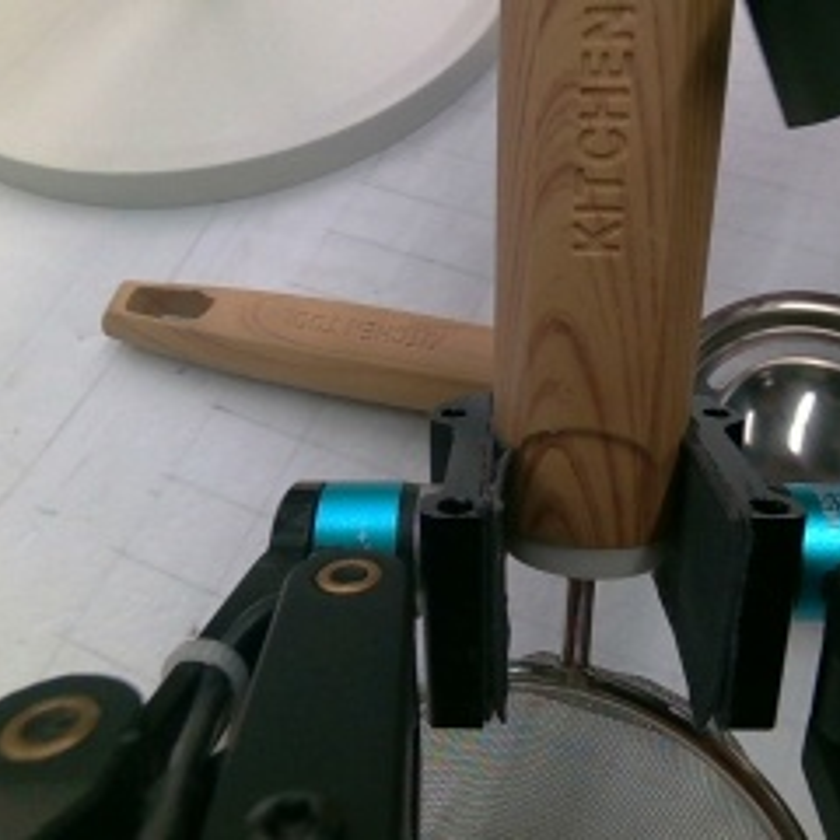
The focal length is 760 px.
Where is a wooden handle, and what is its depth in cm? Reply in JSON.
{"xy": [288, 330], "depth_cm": 17.1}
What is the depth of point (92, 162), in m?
0.21
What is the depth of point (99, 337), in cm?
19.3
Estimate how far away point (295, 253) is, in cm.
20.3
